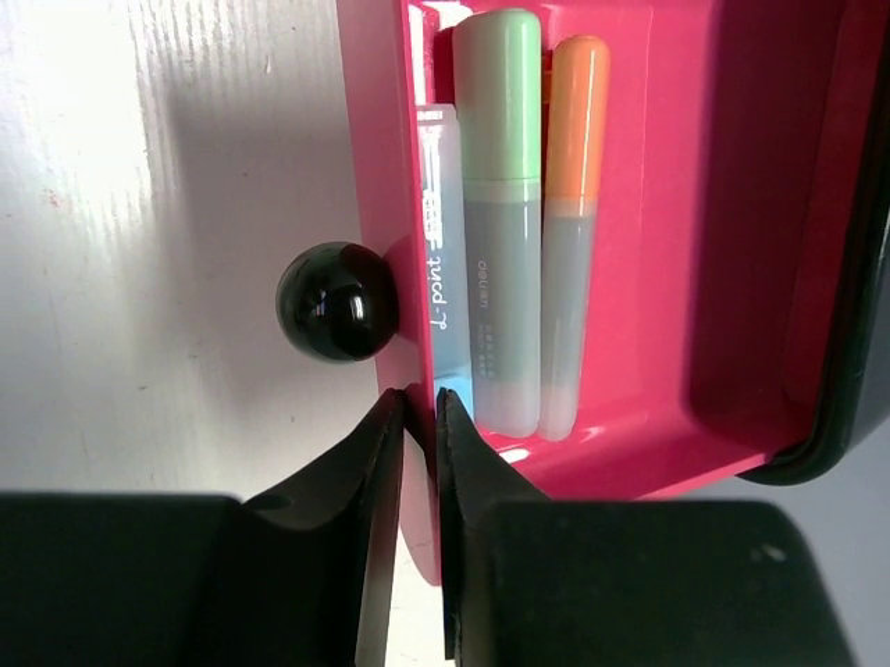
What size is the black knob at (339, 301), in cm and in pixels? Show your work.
True span ≈ 3.0 cm
Edge pixels: (277, 301), (397, 301)
Span in the image = 397 - 277 = 120 px
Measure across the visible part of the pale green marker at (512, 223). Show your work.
True span ≈ 2.2 cm
Edge pixels: (465, 223), (540, 223)
Span in the image = 540 - 465 = 75 px
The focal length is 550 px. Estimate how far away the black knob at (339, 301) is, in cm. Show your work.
Depth = focal length * true span / span in the image = 550 * 3.0 / 120 = 13.8 cm
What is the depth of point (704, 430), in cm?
22.4
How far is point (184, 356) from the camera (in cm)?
23.0
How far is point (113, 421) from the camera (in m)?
0.220
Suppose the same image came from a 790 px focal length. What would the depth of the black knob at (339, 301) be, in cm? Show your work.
Depth = focal length * true span / span in the image = 790 * 3.0 / 120 = 19.8 cm
